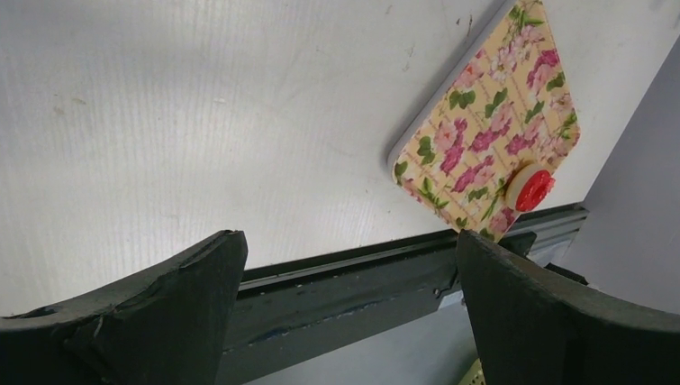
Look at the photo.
closer: the tray @ (487, 123) or the donut @ (533, 188): The tray.
larger camera distance the spot at pixel (95, 215) or the spot at pixel (300, 202): The spot at pixel (300, 202).
depth at the spot at pixel (509, 341): 9.8 centimetres.
the spot at pixel (572, 95) distance to camera: 49.8 centimetres.
distance the spot at pixel (509, 341) to the tray @ (487, 123): 35.8 centimetres.
viewer distance to the spot at pixel (175, 77): 23.4 centimetres.
